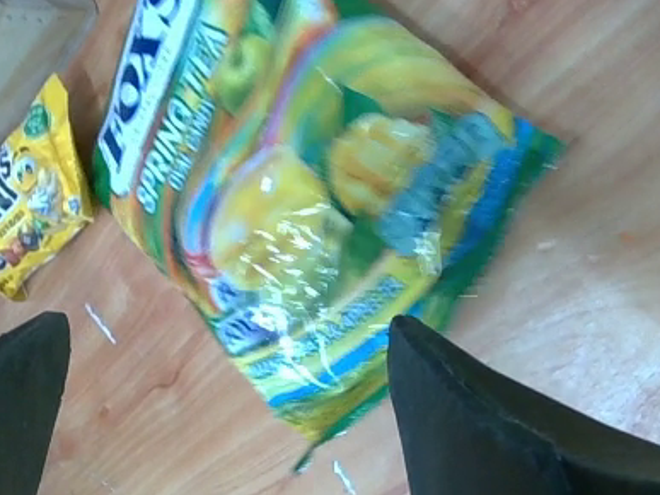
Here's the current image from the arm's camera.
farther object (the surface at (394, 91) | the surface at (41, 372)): The surface at (394, 91)
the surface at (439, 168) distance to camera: 6 inches
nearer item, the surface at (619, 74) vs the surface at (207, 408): The surface at (619, 74)
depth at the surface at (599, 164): 7 inches
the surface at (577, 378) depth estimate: 7 inches
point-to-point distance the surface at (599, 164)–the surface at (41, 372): 5 inches
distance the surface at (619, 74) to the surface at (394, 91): 2 inches
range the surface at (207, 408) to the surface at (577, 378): 6 inches
